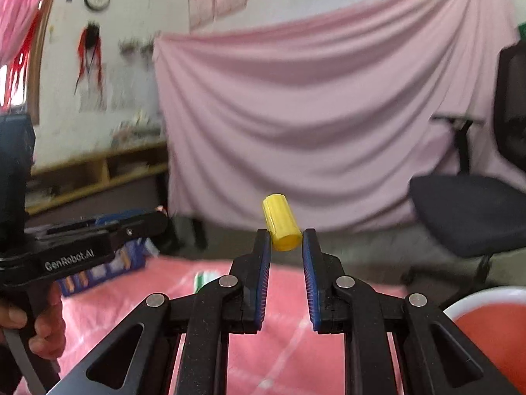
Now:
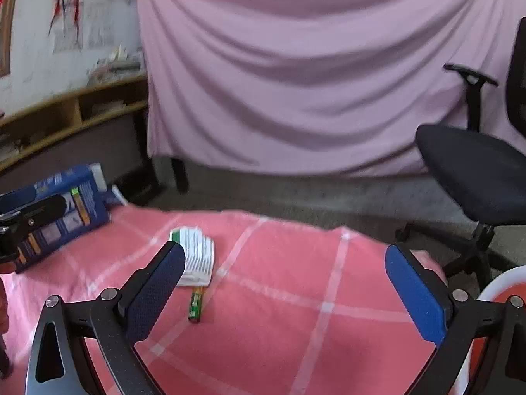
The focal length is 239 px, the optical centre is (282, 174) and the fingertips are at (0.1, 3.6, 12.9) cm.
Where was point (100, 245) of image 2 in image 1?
[139, 282]
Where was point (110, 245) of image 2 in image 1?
[147, 283]
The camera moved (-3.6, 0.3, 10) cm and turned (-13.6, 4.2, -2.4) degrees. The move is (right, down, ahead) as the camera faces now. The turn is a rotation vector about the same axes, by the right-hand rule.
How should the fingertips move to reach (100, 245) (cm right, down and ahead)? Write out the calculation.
Same point in image 1: (139, 282)
Lens distortion: too large to triangulate
Estimated depth ≈ 22.5 cm
Right of the camera ≈ -22.9 cm
Down from the camera ≈ 8.9 cm
From the fingertips = (right, down, depth) - fingertips = (-22.9, 8.9, 22.5) - (0.1, 3.6, 12.9) = (-23.0, 5.3, 9.6) cm
Between the fingers? no
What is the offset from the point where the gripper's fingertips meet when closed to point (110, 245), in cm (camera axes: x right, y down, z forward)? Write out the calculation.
Same point in image 1: (147, 283)
Lens distortion: too large to triangulate
Estimated depth ≈ 22.9 cm
Right of the camera ≈ -21.3 cm
Down from the camera ≈ 8.8 cm
From the fingertips = (right, down, depth) - fingertips = (-21.3, 8.8, 22.9) - (0.1, 3.6, 12.9) = (-21.4, 5.2, 10.0) cm
Between the fingers? no
